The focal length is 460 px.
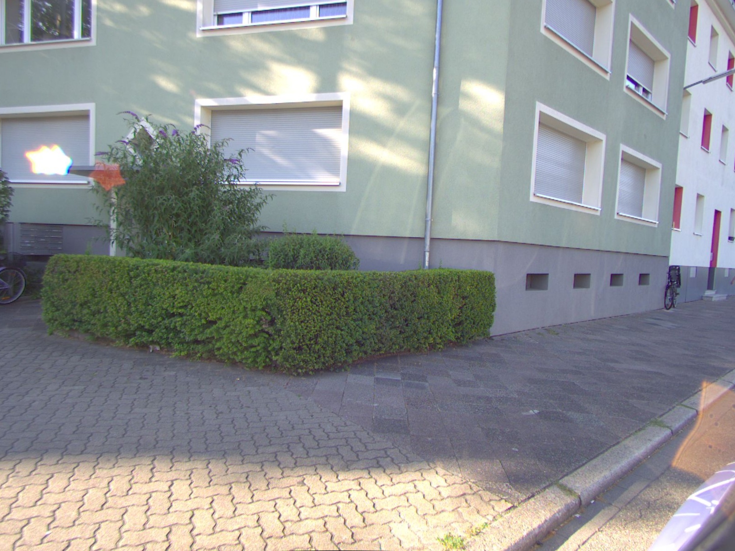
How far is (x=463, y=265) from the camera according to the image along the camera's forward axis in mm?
7936

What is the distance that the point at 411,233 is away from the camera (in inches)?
317

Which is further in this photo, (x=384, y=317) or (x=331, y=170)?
(x=331, y=170)

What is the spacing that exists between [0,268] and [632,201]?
47.6 ft

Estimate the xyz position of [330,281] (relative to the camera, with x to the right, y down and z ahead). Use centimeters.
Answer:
(-42, 7, 500)

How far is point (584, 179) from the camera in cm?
1059

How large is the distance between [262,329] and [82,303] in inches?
95.1

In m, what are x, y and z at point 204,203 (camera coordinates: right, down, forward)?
(-2.28, -0.96, 6.22)

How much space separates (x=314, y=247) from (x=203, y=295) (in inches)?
72.0

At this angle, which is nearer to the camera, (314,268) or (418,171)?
(314,268)

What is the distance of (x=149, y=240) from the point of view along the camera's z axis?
6.41 metres

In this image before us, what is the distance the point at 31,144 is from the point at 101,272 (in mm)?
7258

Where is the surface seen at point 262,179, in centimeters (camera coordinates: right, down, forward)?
(-208, -184, 892)

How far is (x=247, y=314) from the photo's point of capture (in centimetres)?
483

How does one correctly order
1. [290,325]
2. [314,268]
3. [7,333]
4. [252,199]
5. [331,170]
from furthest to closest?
[331,170] > [252,199] > [7,333] > [314,268] > [290,325]

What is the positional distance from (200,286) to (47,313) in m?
2.26

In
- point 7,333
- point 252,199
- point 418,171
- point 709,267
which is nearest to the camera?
point 7,333

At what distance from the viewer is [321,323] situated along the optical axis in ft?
16.8

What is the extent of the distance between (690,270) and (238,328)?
17.6 meters

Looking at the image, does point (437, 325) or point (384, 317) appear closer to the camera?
point (384, 317)

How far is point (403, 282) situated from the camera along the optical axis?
589 cm

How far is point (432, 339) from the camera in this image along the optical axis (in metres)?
6.44

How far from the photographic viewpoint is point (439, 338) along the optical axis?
21.5 feet
